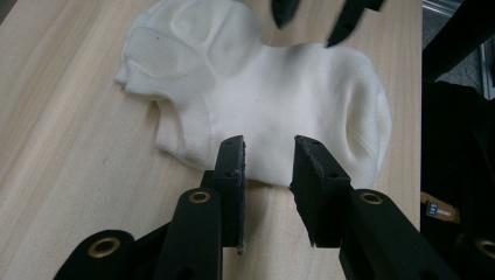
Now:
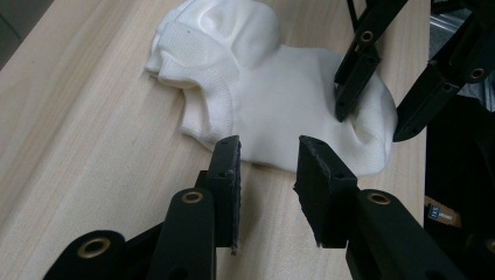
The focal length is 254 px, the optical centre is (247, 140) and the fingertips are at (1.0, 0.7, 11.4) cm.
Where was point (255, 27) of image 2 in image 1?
[232, 29]
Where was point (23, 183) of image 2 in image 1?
out of view
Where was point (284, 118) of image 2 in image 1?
[266, 129]
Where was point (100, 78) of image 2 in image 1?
[67, 92]
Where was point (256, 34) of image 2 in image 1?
[234, 36]
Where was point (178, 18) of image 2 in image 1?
[146, 22]
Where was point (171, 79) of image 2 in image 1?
[138, 93]
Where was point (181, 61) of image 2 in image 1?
[150, 71]
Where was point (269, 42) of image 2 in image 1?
[248, 45]
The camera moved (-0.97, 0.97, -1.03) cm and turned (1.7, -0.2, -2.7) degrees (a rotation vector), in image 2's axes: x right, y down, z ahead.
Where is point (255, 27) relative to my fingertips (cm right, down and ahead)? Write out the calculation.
Match in image 1: (232, 29)
Lens distortion: small
With the camera's turn undone = (232, 29) rotated by (-1.7, 0.2, 2.7) degrees = (238, 37)
Disparity in x = 238 - 255 = -17 px
Pixels from centre = 238 - 247 = -9 px
Depth = (focal length * move right - pixels from centre * move ahead) / disparity = (254 * (-0.97) - (-9) * (-1.03)) / (-17) = (-246.38 - 9.27) / (-17) = -255.65 / (-17) = 15.0 cm
Right of the camera = (x - centre x) * depth / focal length = (255 - 247) * 15.0 / 254 = 0.5 cm
Down from the camera = (y - centre y) * depth / focal length = (27 - 140) * 15.0 / 254 = -6.7 cm
Offset = (right, down, depth) - fingertips = (0.5, -6.7, 15.0) - (1.0, 0.7, 11.4) = (-0.5, -7.4, 3.6) cm
Between the fingers? no
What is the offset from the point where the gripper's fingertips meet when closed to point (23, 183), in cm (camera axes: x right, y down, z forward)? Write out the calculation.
Match in image 1: out of view, so can't triangulate
Estimated depth ~ 12.1 cm
Right of the camera = (x - centre x) * depth / focal length = (23 - 247) * 12.1 / 254 = -10.7 cm
Down from the camera = (y - centre y) * depth / focal length = (183 - 140) * 12.1 / 254 = 2.0 cm
Offset = (right, down, depth) - fingertips = (-10.7, 2.0, 12.1) - (1.0, 0.7, 11.4) = (-11.7, 1.3, 0.7) cm
Between the fingers? no
